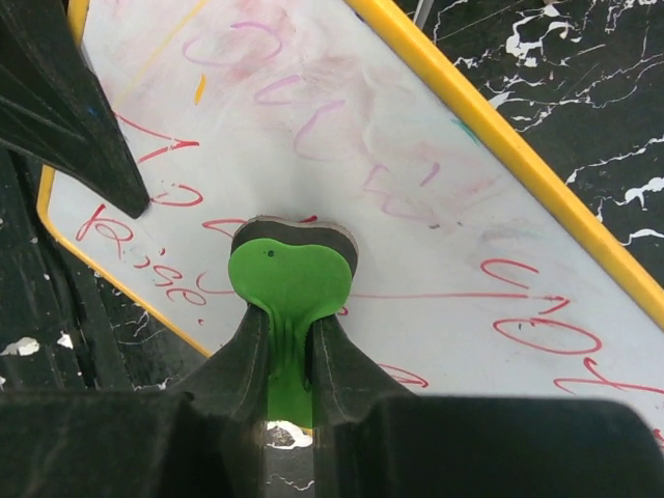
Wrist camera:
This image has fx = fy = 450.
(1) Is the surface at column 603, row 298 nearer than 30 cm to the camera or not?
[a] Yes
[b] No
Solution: [a]
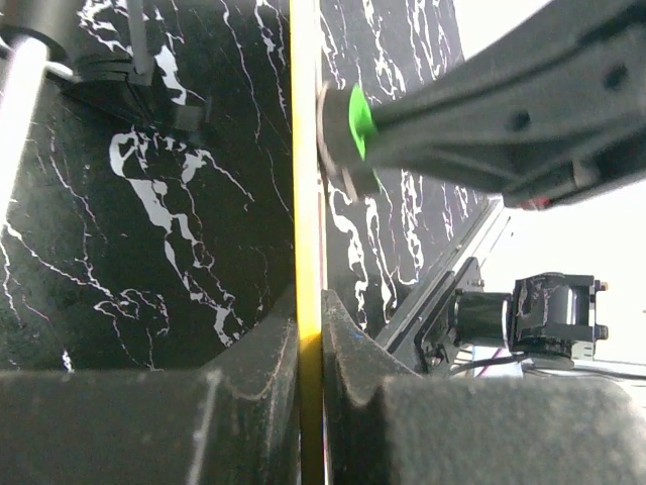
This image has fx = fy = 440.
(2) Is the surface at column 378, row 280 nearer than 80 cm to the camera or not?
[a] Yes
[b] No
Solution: [a]
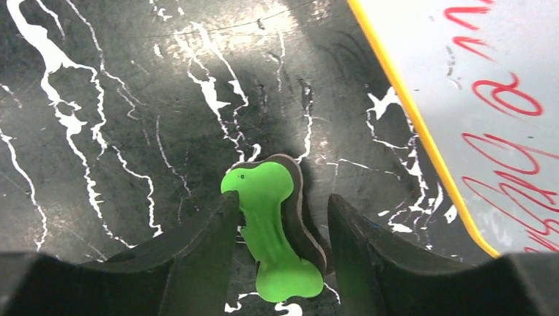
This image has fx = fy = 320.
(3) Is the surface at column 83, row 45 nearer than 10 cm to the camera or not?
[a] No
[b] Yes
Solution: [a]
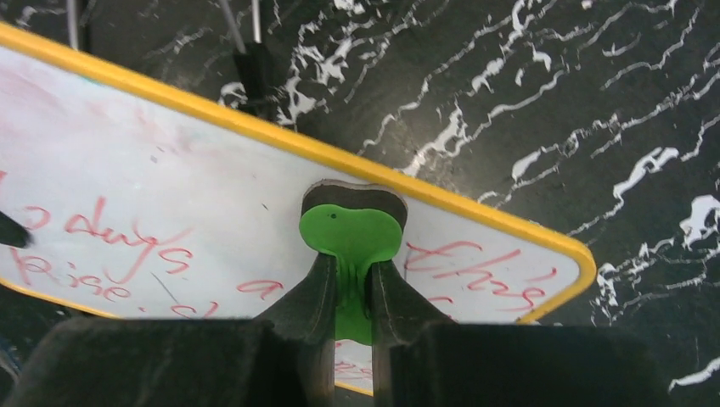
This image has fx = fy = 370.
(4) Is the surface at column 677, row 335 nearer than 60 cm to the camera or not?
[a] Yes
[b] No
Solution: [a]
